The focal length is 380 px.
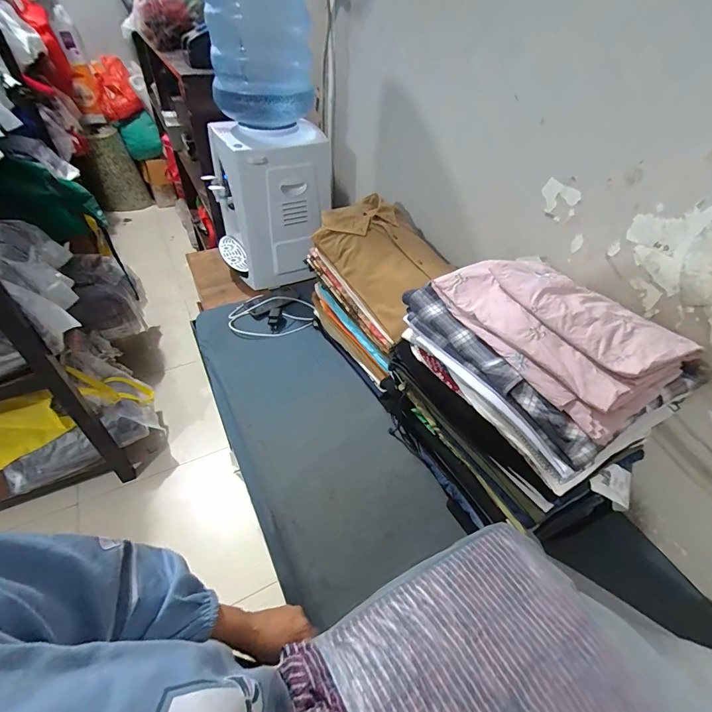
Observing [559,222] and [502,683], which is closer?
[502,683]

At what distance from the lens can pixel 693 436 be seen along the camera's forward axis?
0.563 meters

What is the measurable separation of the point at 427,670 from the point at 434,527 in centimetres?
29.4

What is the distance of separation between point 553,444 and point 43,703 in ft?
1.596

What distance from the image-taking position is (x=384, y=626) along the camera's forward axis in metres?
0.420

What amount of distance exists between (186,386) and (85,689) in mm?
1999

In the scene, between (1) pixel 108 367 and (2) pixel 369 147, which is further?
(1) pixel 108 367

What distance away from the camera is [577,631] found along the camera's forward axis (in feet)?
1.442

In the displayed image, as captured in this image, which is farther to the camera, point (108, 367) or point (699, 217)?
point (108, 367)

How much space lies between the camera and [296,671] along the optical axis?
1.235 feet

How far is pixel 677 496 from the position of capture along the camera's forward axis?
0.633 m

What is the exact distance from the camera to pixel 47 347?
109.3 centimetres

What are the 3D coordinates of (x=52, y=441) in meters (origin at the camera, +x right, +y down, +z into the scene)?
(-1.093, 0.309, 1.355)

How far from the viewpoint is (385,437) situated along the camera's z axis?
0.802m

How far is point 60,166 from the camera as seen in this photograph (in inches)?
79.34

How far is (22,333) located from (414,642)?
4.073ft

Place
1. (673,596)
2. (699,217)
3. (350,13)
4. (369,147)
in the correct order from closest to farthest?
1. (699,217)
2. (673,596)
3. (350,13)
4. (369,147)

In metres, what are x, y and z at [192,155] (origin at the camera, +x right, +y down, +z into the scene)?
(-0.789, -0.969, 1.816)

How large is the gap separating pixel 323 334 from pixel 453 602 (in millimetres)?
706

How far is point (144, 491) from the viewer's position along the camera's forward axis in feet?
5.123

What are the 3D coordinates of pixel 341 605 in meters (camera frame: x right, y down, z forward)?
(-0.023, 0.382, 0.575)

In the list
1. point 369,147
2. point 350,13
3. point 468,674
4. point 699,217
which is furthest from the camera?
point 369,147

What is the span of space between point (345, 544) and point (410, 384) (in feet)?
1.006
